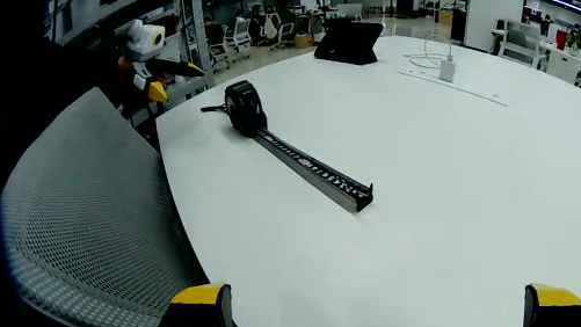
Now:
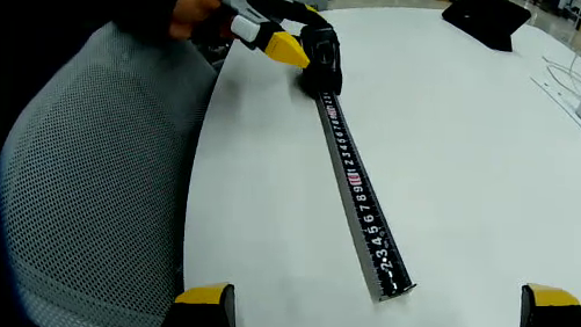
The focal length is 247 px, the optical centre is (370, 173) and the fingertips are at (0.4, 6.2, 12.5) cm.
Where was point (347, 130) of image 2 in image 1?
[286, 145]
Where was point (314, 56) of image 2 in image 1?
[244, 103]
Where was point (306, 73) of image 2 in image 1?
[237, 119]
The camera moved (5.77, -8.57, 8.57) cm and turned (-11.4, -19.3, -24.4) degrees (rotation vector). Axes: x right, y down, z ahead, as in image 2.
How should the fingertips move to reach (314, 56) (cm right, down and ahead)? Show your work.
In image 1: (244, 103)
Lens distortion: too large to triangulate
Estimated depth ≈ 26.2 cm
Right of the camera ≈ -6.5 cm
Down from the camera ≈ -13.8 cm
From the fingertips = (right, down, depth) - fingertips = (-6.5, -13.8, 26.2) - (0.4, 6.2, 12.5) = (-6.9, -20.0, 13.7) cm
Is that point where the fingertips would close? no
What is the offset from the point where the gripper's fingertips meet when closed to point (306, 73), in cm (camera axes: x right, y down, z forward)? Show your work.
In image 1: (237, 119)
Lens distortion: too large to triangulate
Estimated depth ≈ 28.1 cm
Right of the camera ≈ -7.9 cm
Down from the camera ≈ -12.4 cm
From the fingertips = (right, down, depth) - fingertips = (-7.9, -12.4, 28.1) - (0.4, 6.2, 12.5) = (-8.3, -18.6, 15.6) cm
Is that point where the fingertips would close? no
